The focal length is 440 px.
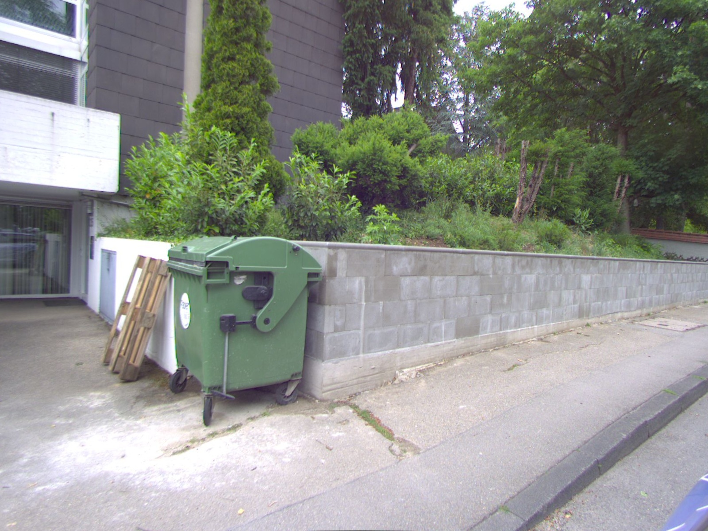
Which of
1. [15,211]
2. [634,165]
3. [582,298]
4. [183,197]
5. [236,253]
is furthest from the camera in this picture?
[634,165]

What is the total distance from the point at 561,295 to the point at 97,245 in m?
8.05

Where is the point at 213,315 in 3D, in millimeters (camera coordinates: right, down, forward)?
(-1074, 366, 3406)

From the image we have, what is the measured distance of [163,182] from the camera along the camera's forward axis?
4577 millimetres

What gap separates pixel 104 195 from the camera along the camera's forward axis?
810cm

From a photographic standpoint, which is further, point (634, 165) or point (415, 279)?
point (634, 165)

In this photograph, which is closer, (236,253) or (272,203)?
(236,253)

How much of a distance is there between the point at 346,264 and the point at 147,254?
2.78 meters

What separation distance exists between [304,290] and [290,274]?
0.81 ft

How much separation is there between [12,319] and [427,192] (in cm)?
813

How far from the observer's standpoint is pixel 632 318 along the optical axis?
28.9ft

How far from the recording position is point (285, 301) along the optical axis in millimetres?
3643

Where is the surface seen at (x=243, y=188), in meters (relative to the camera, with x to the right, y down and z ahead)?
(-1.33, -0.90, 5.35)

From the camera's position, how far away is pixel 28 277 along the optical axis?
31.1ft

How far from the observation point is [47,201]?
30.9ft

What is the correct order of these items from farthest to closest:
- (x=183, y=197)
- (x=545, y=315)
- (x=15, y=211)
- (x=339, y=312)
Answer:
(x=15, y=211) > (x=545, y=315) > (x=183, y=197) > (x=339, y=312)

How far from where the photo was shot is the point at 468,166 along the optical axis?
12.0 m

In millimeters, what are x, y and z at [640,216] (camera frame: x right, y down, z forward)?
(14593, -2383, 21979)

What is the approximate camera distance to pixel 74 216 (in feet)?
32.0

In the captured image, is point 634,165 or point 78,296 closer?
point 78,296

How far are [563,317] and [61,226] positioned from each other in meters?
10.3

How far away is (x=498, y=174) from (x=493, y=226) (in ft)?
14.3

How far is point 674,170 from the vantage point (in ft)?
57.1
